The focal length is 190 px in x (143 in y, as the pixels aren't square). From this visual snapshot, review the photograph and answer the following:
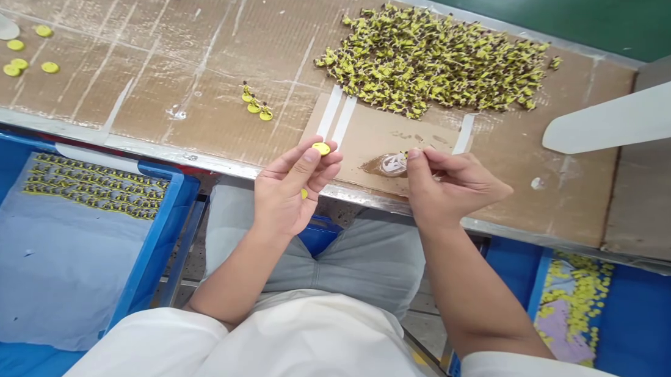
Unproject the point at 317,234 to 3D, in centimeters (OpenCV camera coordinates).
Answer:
(-5.4, 18.5, 57.1)

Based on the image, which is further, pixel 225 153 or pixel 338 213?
pixel 338 213

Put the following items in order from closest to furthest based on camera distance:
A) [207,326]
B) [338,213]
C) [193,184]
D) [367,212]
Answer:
[207,326]
[193,184]
[367,212]
[338,213]

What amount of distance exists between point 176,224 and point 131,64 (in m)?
0.385

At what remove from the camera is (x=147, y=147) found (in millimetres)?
208

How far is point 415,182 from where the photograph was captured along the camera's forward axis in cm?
24.0

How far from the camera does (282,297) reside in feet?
0.993

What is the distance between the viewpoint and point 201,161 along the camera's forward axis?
0.228m

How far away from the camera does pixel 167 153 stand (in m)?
0.216

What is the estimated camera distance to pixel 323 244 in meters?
0.591

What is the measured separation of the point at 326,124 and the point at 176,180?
299 mm

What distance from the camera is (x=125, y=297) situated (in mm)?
250

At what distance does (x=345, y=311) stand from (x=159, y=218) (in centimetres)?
38.0

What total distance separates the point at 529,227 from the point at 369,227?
23.0 cm

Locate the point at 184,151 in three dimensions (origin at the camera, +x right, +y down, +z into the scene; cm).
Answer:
(-20.1, -6.8, 22.2)

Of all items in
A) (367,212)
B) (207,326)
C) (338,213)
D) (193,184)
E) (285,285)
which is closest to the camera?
(207,326)

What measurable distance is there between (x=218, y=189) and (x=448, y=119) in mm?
424

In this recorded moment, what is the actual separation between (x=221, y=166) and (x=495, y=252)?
73.0 centimetres

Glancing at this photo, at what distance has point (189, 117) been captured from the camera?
9.03 inches

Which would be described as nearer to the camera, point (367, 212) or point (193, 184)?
point (193, 184)

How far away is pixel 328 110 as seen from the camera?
0.935ft

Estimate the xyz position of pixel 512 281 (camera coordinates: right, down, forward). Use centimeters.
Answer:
(41.7, 30.1, 55.9)

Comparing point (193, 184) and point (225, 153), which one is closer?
point (225, 153)
